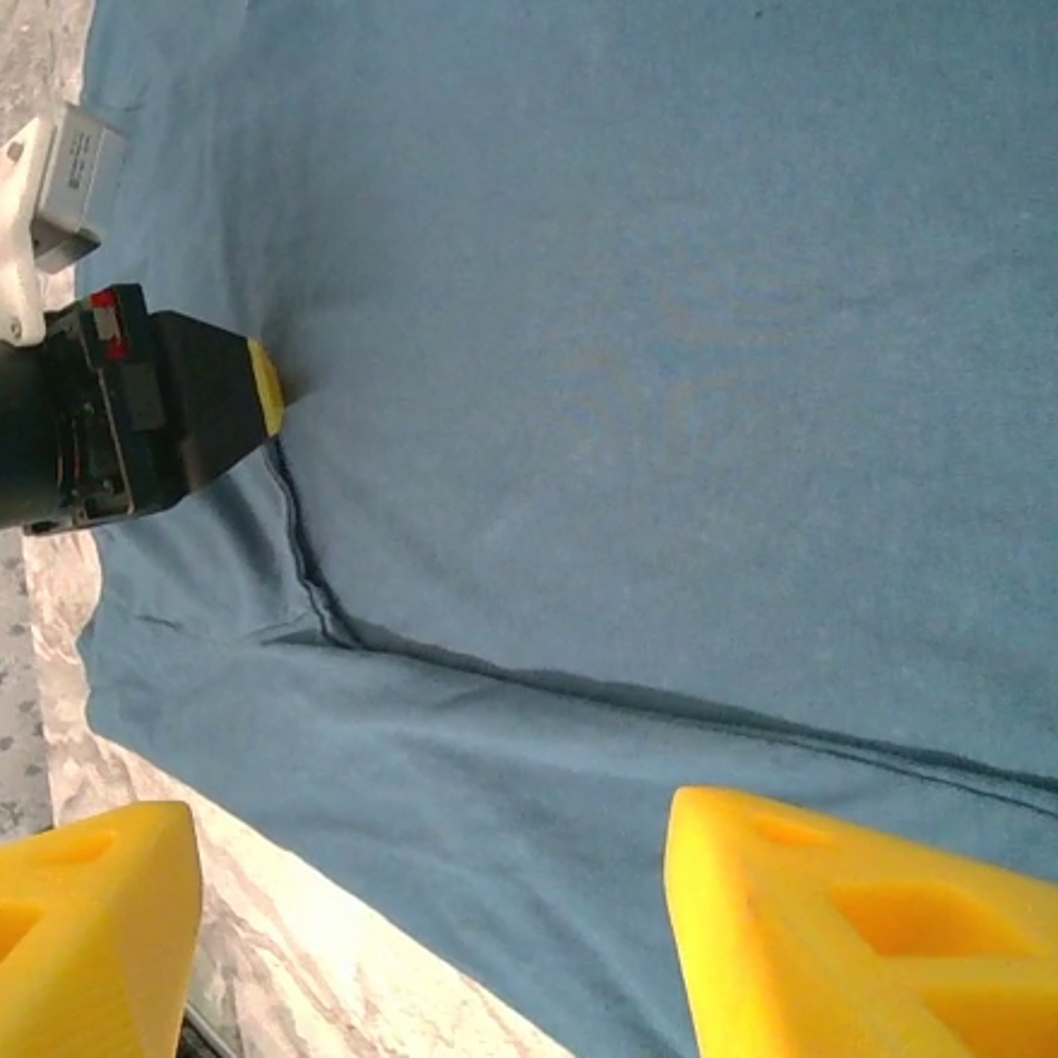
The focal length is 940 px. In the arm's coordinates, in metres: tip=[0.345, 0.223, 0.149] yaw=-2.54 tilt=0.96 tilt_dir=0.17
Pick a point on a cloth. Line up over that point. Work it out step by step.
Cloth: at (703, 265)
Spot straight below the gripper: (994, 622)
Error right in the picture ≈ -0.061 m
Error up in the picture ≈ 0.072 m
Picture right, in the arm's axes = (cos(yaw), sin(yaw)) = (cos(-2.54), sin(-2.54)) = (-0.824, -0.566)
Picture up, in the arm's axes = (-sin(yaw), cos(yaw)) = (0.566, -0.824)
Move = error right * picture right + error up * picture up = -0.061 * (-0.824, -0.566) + 0.072 * (0.566, -0.824) = (0.091, -0.025) m
Target = tip + move = (0.345, 0.223) + (0.091, -0.025) = (0.436, 0.198) m
Distance to move = sqrt(0.091^2 + (-0.025)^2) = 0.094 m
Lined up before moving (within 0.02 m)? 0.094 >= 0.02, so no
